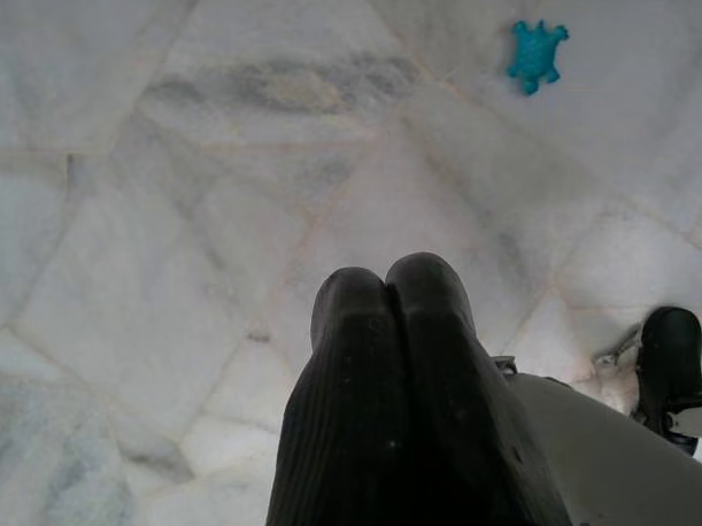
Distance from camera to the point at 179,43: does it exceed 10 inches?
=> yes
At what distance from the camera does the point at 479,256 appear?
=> The point at 479,256 sits about 24.2 inches away.
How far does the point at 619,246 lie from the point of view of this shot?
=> 23.5 inches from the camera.
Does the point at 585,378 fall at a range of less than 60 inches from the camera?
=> yes
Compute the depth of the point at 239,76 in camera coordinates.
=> 25.4 inches, roughly.
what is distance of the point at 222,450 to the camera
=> Maybe 26.0 inches.
